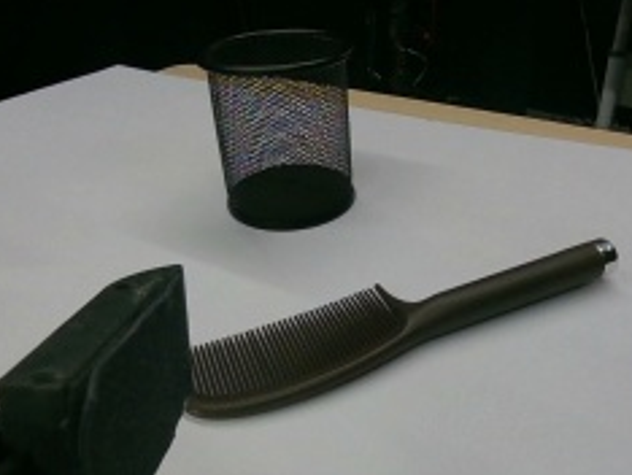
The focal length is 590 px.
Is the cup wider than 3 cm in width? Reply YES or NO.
YES.
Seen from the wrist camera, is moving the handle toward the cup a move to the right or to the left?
left
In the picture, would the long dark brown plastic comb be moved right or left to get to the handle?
right
